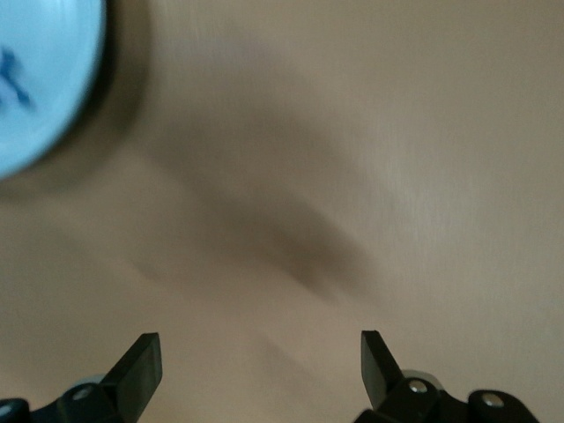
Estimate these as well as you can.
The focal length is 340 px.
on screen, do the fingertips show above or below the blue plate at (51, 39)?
below

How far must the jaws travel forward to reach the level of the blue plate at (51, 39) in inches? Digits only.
2.0

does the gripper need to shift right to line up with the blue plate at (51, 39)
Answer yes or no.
no

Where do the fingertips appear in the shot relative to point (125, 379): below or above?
above

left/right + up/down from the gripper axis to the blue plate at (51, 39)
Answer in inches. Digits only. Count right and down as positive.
[-4.8, -6.1]

